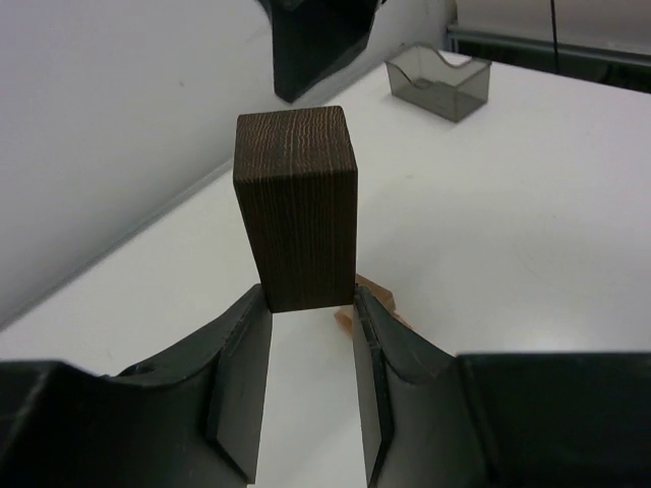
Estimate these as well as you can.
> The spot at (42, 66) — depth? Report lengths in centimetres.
Roughly 52.5 cm.
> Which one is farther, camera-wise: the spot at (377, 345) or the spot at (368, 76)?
The spot at (368, 76).
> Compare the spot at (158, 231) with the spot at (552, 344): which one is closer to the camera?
The spot at (552, 344).
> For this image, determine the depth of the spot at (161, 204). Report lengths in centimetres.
Roughly 72.3 cm.
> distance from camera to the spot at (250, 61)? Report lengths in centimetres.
Roughly 70.6 cm.
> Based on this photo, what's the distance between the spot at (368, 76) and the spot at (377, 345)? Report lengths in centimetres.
Roughly 77.6 cm.
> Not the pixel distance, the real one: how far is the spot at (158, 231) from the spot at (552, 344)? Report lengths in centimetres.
Roughly 55.8 cm.
